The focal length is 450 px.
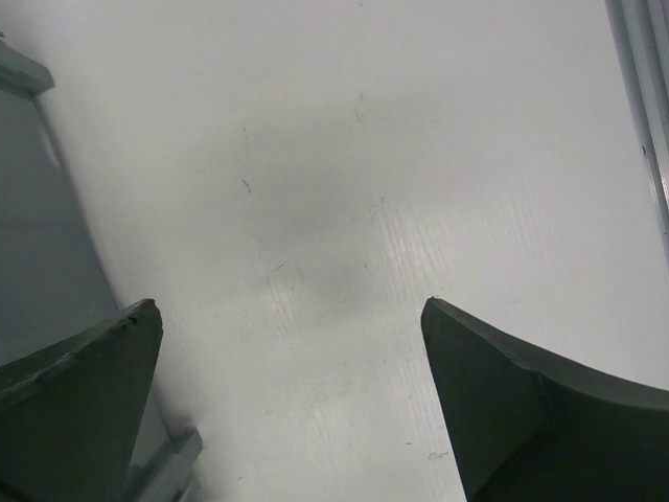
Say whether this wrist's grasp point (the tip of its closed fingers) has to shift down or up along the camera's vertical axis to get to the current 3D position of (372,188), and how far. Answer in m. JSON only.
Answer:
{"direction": "up", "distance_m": 0.067}

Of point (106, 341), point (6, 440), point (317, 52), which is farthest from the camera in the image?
point (317, 52)

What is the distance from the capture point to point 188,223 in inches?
13.77

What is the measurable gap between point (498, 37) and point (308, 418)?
325 mm

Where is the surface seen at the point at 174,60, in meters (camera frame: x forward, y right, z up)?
(0.343, -0.126, 0.149)

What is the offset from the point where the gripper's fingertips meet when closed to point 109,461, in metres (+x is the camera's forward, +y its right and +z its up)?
(-0.045, -0.040, -0.032)

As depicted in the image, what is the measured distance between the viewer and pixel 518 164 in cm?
35.0

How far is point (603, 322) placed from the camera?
35.7 centimetres

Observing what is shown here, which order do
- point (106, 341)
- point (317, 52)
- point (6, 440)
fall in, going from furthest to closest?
1. point (317, 52)
2. point (106, 341)
3. point (6, 440)

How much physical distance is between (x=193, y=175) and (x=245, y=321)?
0.402ft

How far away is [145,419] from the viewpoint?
326mm

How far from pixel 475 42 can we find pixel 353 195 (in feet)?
0.471

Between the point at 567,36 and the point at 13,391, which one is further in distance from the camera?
the point at 567,36

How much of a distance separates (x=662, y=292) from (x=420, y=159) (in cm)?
20.6

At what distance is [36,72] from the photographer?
32.3cm

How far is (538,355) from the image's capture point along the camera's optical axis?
102 mm

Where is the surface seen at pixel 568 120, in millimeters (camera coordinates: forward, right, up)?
(348, 172, 96)

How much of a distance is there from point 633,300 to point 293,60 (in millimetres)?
315

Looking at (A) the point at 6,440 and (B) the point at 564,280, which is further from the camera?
(B) the point at 564,280

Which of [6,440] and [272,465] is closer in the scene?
[6,440]

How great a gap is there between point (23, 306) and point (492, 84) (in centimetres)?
34.7

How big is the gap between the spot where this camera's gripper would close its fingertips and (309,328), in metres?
0.211

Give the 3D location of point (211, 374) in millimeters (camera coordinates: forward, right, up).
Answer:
(356, -100, -100)

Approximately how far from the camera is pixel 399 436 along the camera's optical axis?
0.361 meters

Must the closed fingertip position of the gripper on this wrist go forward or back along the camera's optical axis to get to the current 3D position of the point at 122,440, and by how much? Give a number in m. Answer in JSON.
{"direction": "back", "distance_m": 0.036}

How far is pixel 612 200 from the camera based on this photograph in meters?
0.352

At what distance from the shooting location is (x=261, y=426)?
1.178ft
